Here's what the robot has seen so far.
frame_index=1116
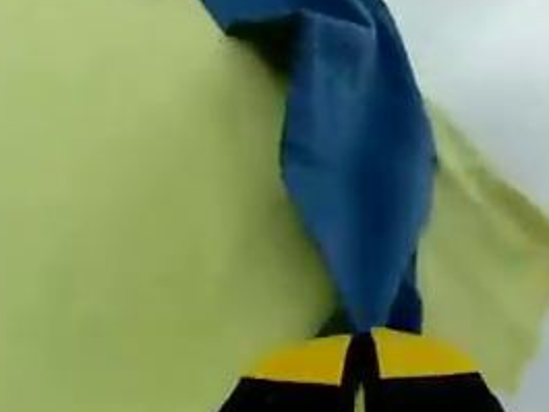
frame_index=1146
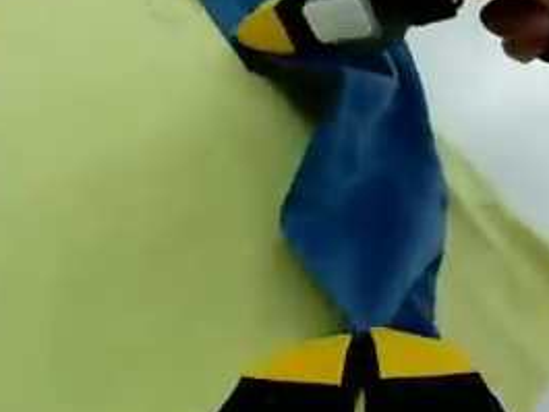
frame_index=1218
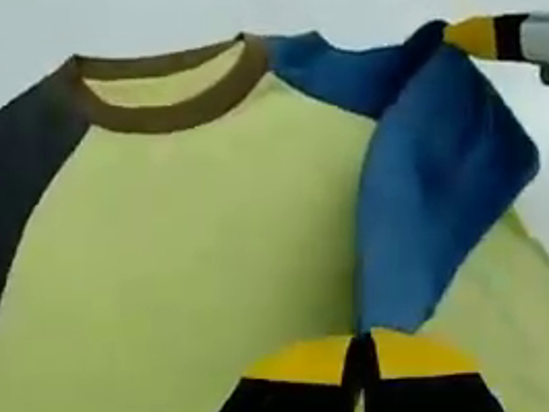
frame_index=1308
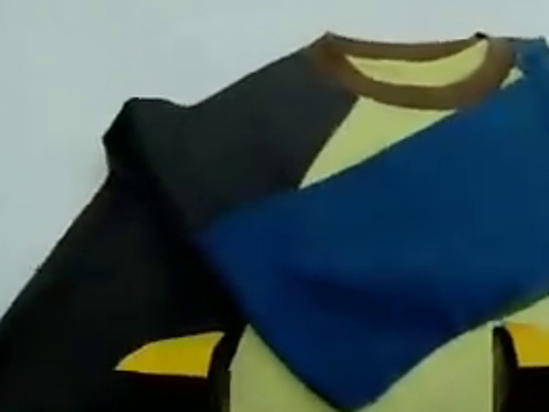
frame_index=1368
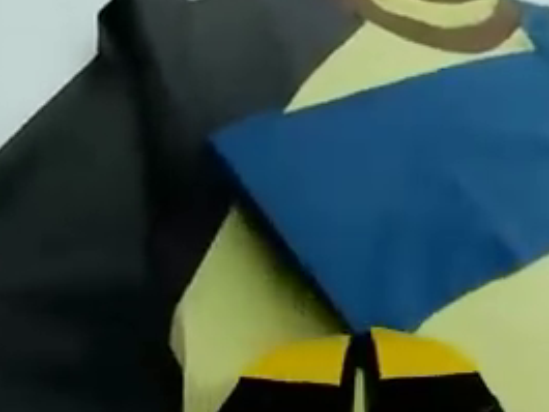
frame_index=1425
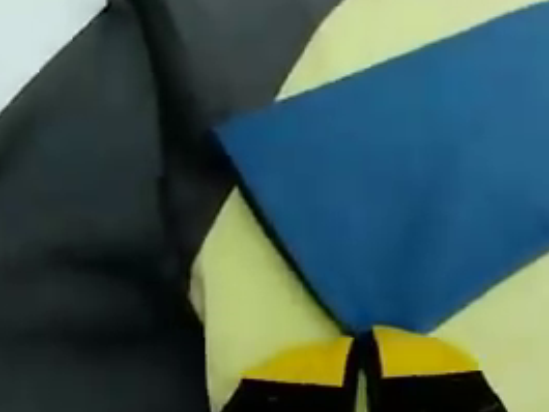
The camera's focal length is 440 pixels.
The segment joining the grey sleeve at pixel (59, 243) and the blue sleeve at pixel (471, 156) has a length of 5.7 in.
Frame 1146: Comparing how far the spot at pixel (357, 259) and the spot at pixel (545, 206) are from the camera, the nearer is the spot at pixel (357, 259).
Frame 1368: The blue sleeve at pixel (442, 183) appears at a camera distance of 6.7 in.
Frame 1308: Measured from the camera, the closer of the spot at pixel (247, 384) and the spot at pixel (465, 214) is the spot at pixel (247, 384).
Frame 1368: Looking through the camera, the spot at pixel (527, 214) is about 7.0 in away.
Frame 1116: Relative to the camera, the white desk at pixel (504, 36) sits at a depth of 12.5 in.
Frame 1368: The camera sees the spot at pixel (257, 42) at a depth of 7.3 in.
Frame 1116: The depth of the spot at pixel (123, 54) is 7.7 in.
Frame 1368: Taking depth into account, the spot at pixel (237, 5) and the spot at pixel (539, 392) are 8.8 in apart.
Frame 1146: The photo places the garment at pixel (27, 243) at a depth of 5.9 in.
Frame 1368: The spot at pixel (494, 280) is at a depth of 6.5 in.
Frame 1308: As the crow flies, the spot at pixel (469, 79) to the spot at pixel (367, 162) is 4.0 in.
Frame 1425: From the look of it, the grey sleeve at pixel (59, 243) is 4.8 in from the camera.
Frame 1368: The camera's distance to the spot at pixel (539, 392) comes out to 5.9 in.
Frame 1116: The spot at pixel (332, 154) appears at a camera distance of 7.7 in.
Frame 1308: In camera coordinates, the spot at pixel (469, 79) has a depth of 9.5 in.
